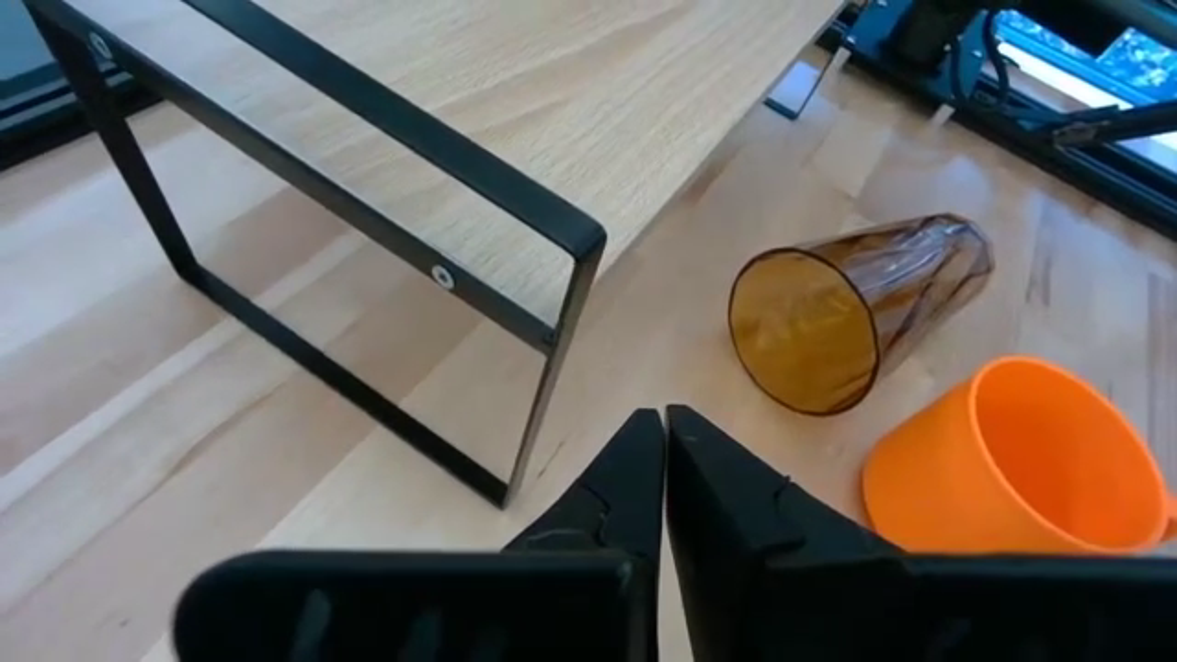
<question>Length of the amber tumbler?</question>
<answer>14.3 centimetres</answer>
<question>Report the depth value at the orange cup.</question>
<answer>26.5 centimetres</answer>
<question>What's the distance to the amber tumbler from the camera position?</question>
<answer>29.5 centimetres</answer>
